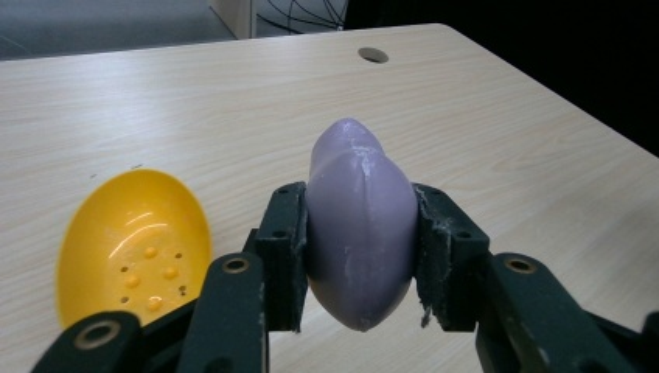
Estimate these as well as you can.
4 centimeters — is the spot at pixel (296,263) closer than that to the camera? no
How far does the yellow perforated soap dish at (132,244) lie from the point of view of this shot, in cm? The distance between the lens and the yellow perforated soap dish at (132,244) is 22.0 centimeters.
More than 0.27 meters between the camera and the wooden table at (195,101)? yes
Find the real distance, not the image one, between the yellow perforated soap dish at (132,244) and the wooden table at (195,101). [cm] The estimated distance from the wooden table at (195,101) to the yellow perforated soap dish at (132,244) is 20.6 centimeters.
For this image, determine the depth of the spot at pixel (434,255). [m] The range from the camera to the spot at pixel (434,255) is 0.081 meters.
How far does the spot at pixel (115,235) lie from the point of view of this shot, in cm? Measured from the camera, the spot at pixel (115,235) is 21.7 centimeters away.
